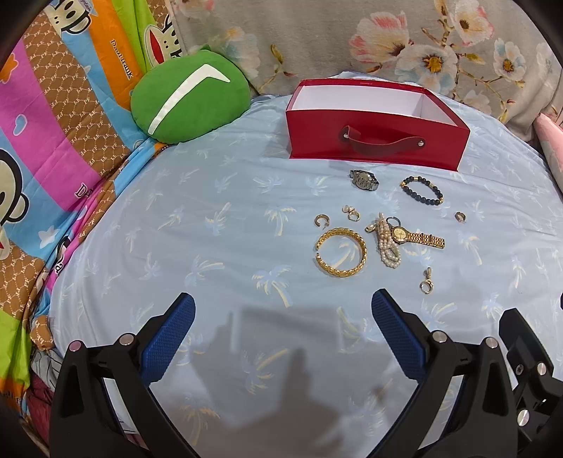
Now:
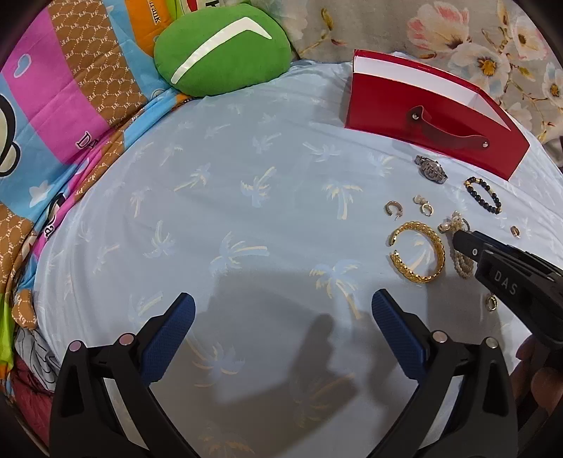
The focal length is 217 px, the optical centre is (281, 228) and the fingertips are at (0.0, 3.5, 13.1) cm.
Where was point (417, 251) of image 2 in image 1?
[342, 251]
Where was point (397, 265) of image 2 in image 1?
[321, 264]
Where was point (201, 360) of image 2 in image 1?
[181, 346]
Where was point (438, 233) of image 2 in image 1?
[363, 234]
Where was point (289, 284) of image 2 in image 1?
[238, 287]
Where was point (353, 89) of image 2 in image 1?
[288, 125]
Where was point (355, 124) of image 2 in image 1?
[297, 154]
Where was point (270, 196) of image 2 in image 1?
[226, 225]
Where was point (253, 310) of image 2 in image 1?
[213, 307]
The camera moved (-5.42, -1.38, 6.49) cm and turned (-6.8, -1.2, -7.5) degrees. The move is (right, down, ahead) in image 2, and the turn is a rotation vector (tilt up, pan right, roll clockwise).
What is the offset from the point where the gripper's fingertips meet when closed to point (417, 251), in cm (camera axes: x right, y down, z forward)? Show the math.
In image 1: (342, 251)
Lens distortion: too large to triangulate
Depth: about 17.0 cm
Right of the camera: about 12.5 cm
Down from the camera: about 2.0 cm
Offset = (right, down, depth) - fingertips = (12.5, 2.0, 17.0) - (0.0, 3.5, 13.1) = (12.5, -1.5, 3.9) cm
Is that point where the fingertips would close? no
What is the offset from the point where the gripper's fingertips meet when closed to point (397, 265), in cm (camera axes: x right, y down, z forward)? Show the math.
In image 1: (321, 264)
Lens distortion: too large to triangulate
Depth: about 16.3 cm
Right of the camera: about 9.8 cm
Down from the camera: about 3.1 cm
Offset = (right, down, depth) - fingertips = (9.8, 3.1, 16.3) - (0.0, 3.5, 13.1) = (9.8, -0.4, 3.2) cm
Is that point where the fingertips would close? no
